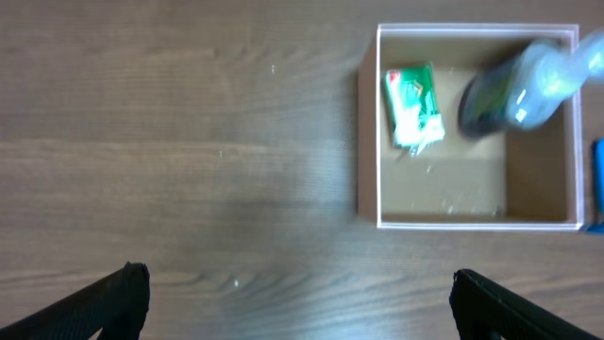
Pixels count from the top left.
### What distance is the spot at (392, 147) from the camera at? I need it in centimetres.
It's 38.1 cm away.

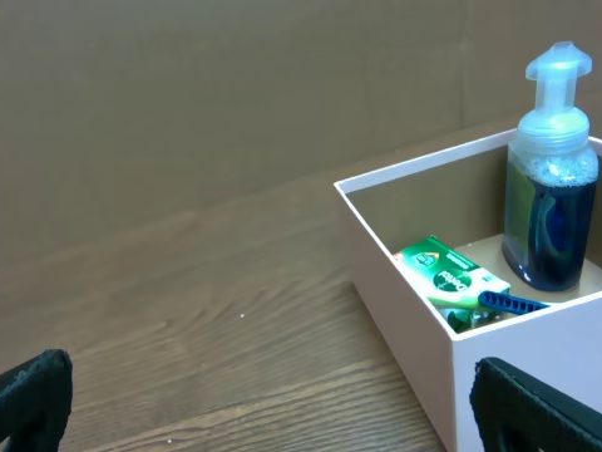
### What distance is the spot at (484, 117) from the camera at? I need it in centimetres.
It's 65.0 cm away.

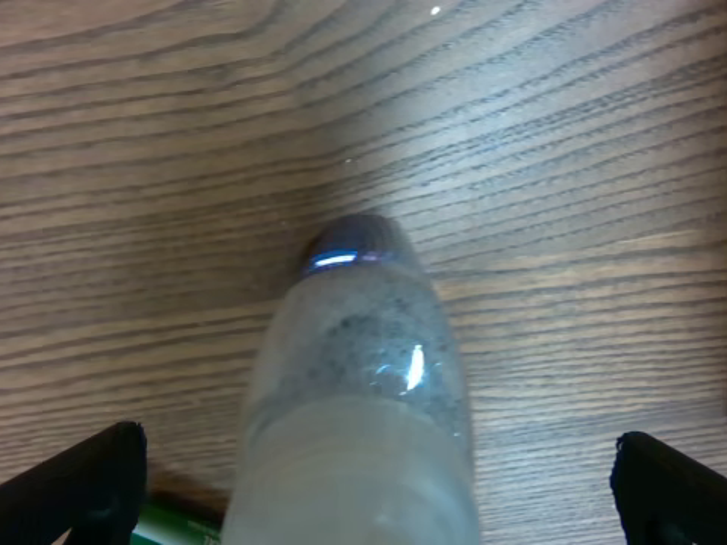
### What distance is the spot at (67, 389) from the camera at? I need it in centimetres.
It's 20.4 cm away.

